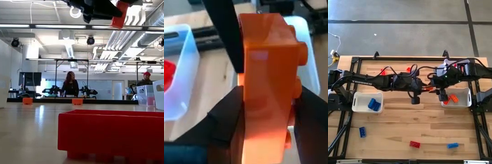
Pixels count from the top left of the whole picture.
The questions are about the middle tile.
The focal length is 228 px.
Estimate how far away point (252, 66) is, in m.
0.084
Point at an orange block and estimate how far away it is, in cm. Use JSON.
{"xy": [268, 63], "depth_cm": 8.5}
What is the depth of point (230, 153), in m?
0.065
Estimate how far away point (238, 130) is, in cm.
7.9
